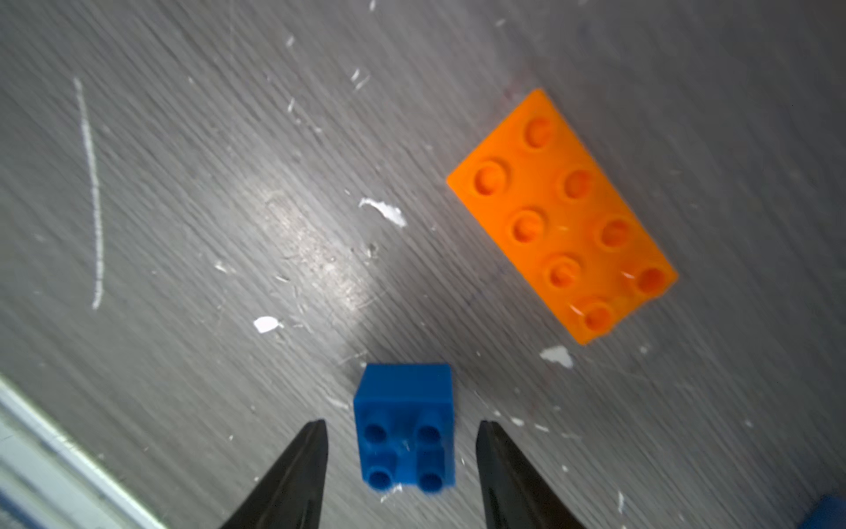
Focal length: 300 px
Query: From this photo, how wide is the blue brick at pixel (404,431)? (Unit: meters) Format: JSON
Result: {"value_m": 0.030}
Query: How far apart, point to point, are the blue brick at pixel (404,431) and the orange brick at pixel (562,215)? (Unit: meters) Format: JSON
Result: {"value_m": 0.074}
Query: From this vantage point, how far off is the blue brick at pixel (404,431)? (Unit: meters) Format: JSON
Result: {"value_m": 0.091}
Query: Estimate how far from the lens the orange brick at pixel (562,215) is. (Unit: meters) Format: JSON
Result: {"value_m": 0.078}
